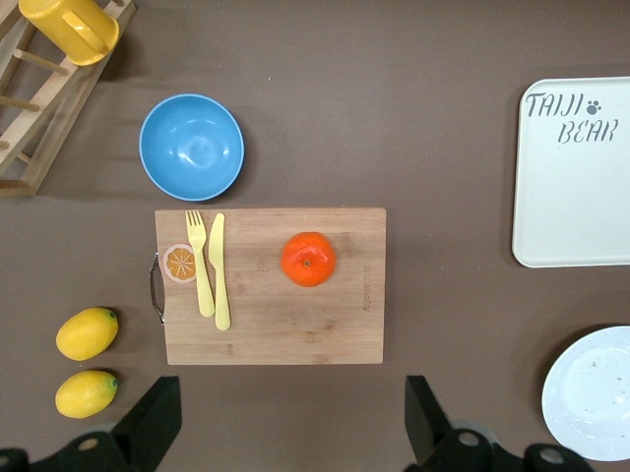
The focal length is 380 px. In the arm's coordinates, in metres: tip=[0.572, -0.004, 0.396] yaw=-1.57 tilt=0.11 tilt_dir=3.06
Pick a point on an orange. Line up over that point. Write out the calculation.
Orange: pixel (309, 260)
Where the gripper would land: (312, 234)
Gap right in the image: about -0.005 m
Gap up in the image: about -0.028 m
Image right, in the arm's axes = (cos(yaw), sin(yaw)) = (cos(-1.57), sin(-1.57)) = (0.001, -1.000)
Image up, in the arm's axes = (-sin(yaw), cos(yaw)) = (1.000, 0.001)
Move = gap right * image right + gap up * image up = -0.005 * (0.001, -1.000) + (-0.028) * (1.000, 0.001) = (-0.028, 0.005) m
Goal = tip + move = (0.572, -0.004) + (-0.028, 0.005) = (0.544, 0.001) m
Distance to move = sqrt((-0.028)^2 + 0.005^2) = 0.028 m
Lined up to begin with (within 0.02 m)? 0.028 >= 0.02, so no
